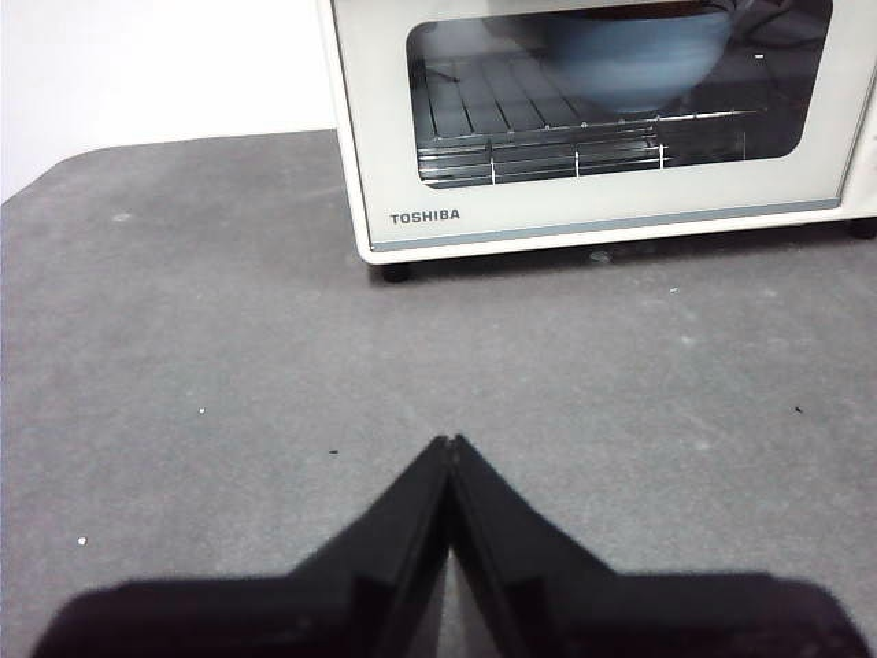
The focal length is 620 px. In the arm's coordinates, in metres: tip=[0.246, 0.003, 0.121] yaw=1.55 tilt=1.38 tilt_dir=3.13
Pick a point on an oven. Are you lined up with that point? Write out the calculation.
Oven: pixel (603, 124)
Where the gripper would land if lowered vertically: below the image
Gap right in the image ≈ 0.085 m
Gap up in the image ≈ 0.272 m
Image right, in the arm's axes = (cos(yaw), sin(yaw)) = (cos(1.55), sin(1.55)) = (0.021, 1.000)
Image up, in the arm's axes = (-sin(yaw), cos(yaw)) = (-1.000, 0.021)
Move = gap right × image right + gap up × image up = 0.085 × (0.021, 1.000) + 0.272 × (-1.000, 0.021) = (-0.270, 0.091) m
Goal = tip + move = (0.246, 0.003) + (-0.270, 0.091) = (-0.024, 0.094) m
Length of the move = √((-0.270)² + 0.091²) = 0.285 m
Lined up (within 0.02 m)? 0.285 ≥ 0.02, so no
